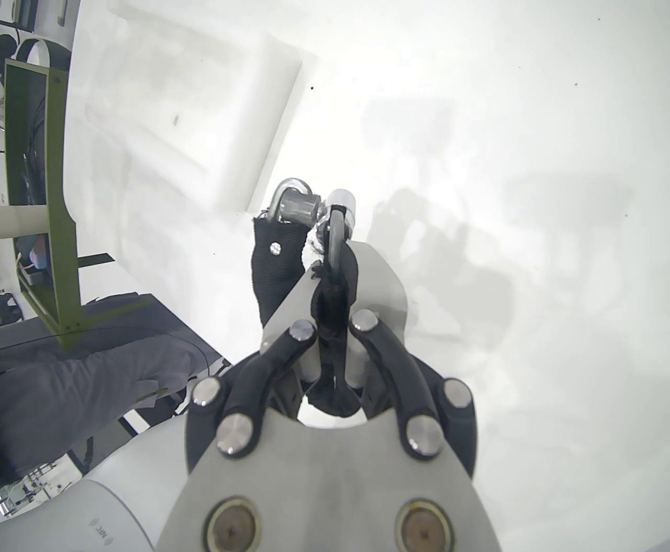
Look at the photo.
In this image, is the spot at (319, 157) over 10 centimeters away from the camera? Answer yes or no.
Yes

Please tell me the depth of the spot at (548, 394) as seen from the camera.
19.5 centimeters

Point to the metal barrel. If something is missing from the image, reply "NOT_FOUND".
(297, 205)

